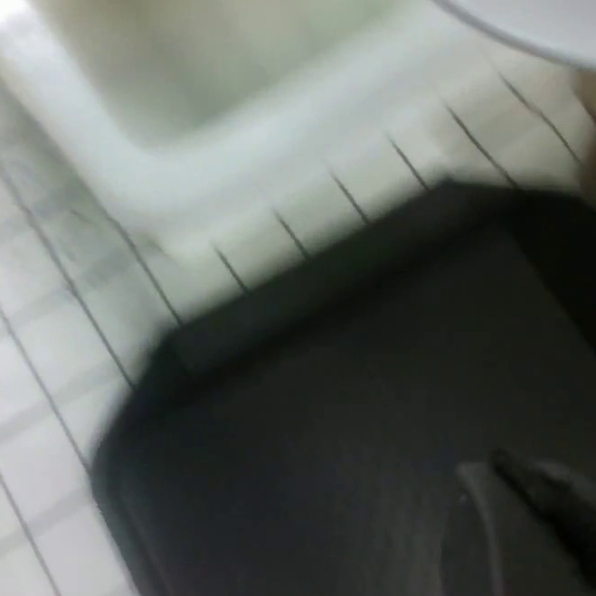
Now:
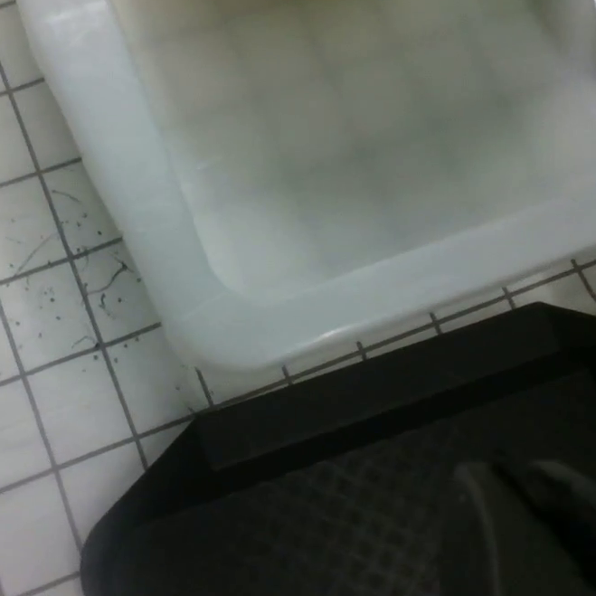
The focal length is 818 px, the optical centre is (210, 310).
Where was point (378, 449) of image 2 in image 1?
[335, 332]
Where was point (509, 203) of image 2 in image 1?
[412, 104]
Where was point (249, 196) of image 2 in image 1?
[182, 138]
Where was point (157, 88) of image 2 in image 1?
[85, 61]
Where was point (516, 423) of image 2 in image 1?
[454, 289]
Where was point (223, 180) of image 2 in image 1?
[157, 129]
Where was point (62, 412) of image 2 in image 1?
[49, 351]
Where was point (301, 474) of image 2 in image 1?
[271, 366]
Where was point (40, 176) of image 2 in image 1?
out of view
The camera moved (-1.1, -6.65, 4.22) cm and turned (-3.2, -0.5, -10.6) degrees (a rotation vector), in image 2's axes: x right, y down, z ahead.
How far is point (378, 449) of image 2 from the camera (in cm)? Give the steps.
Same point in image 1: (335, 332)
Lens distortion: small
With the camera's turn undone = (335, 332) rotated by (3.2, 0.5, 10.6) degrees = (340, 310)
Shift in y = 310 - 449 = -139 px
Pixels from centre = 310 - 310 = 0 px
Depth = (focal length * move down - pixels from centre * move ahead) / shift = (818 * (-6.65) - 0 * 4.22) / (-139) = (-5439.7 - 0) / (-139) = -5439.7 / (-139) = 39.1 cm
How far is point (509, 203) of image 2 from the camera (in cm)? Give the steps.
Same point in image 1: (412, 104)
Lens distortion: small
With the camera's turn undone = (412, 104) rotated by (3.2, 0.5, 10.6) degrees = (462, 97)
Shift in y = 97 - 203 = -106 px
Pixels from centre = 97 - 310 = -213 px
Depth = (focal length * move down - pixels from centre * move ahead) / shift = (818 * (-6.65) - (-213) * 4.22) / (-106) = (-5439.7 - (-898.86)) / (-106) = -4540.84 / (-106) = 42.8 cm
